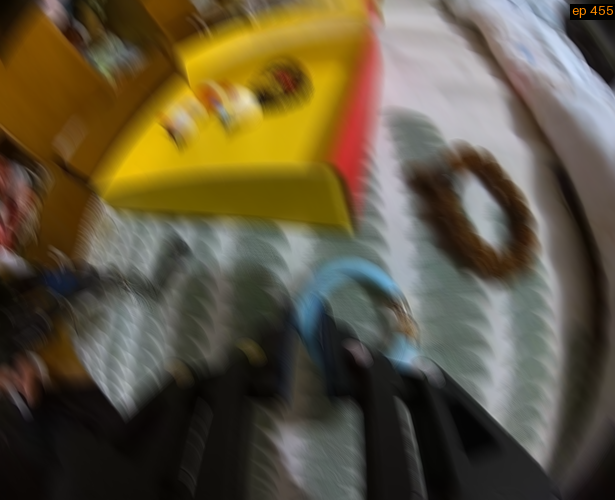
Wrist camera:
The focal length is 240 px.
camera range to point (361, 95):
12.7 cm
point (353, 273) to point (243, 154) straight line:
15.6 cm
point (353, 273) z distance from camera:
12.4 cm
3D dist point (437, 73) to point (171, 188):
31.4 cm
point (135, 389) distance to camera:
16.4 cm
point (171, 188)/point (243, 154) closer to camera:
Point (171, 188)
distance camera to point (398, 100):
19.0 cm
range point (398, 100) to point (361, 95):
9.8 cm
